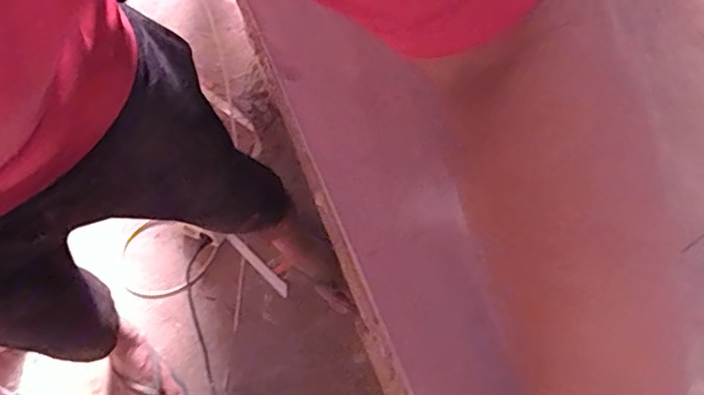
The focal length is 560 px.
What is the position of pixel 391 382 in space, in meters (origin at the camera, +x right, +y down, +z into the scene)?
(0.037, 0.176, 0.531)

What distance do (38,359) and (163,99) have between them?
0.90 metres

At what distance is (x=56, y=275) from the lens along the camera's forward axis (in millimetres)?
702

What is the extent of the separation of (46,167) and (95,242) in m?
0.83

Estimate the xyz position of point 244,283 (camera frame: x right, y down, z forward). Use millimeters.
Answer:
(-245, 196, 1275)

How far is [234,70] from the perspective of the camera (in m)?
1.52

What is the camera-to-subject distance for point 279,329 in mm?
1231

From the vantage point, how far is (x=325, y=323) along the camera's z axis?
1.22m

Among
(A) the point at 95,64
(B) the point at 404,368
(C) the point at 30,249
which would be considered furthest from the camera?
(C) the point at 30,249

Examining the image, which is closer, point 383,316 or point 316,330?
point 383,316

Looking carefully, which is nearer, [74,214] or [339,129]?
[339,129]

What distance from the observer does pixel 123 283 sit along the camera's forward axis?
1.29 m

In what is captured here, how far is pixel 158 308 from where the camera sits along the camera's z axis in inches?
49.39

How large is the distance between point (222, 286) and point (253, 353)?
0.556 ft

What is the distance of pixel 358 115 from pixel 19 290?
18.27 inches

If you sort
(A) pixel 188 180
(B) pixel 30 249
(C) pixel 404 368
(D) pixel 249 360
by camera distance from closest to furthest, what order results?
(C) pixel 404 368 → (B) pixel 30 249 → (A) pixel 188 180 → (D) pixel 249 360

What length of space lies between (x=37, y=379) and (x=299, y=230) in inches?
25.57

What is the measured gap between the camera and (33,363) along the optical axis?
1.22 meters

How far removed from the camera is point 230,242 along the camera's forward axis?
1.31 meters

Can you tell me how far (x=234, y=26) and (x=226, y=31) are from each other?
0.088 ft

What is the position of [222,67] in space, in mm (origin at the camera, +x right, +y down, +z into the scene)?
(-356, -356, 1528)

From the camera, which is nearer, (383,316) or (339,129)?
(383,316)

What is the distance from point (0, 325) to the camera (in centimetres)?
64.1
